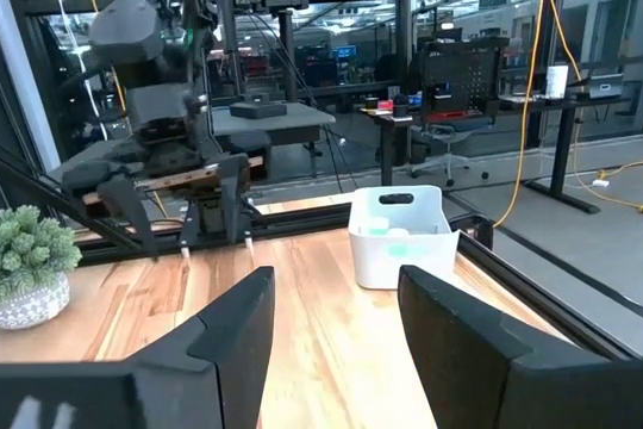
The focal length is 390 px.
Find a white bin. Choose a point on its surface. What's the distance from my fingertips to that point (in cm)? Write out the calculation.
Where the fingertips would meet: pixel (343, 281), depth ≈ 10.9 cm
White bin: pixel (401, 238), depth ≈ 47.3 cm
Forward = object depth - fingertip depth = 47.3 - 10.9 = 36.4 cm
Right of the fingertips ≈ 10.6 cm
Down from the fingertips ≈ 1.0 cm
Total distance = √(forward² + right² + down²) = √(36.4² + 10.6² + 1.0²) = 37.9 cm
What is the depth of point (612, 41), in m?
3.629
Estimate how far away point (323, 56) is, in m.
3.489
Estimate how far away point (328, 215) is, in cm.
73.8
